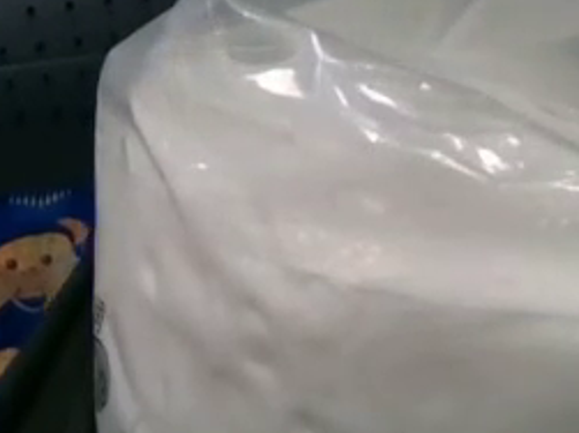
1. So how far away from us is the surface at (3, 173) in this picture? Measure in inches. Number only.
19.4
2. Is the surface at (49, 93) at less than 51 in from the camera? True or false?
true
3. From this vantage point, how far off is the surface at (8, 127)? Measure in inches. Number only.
21.1
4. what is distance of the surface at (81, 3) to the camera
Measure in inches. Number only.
20.0
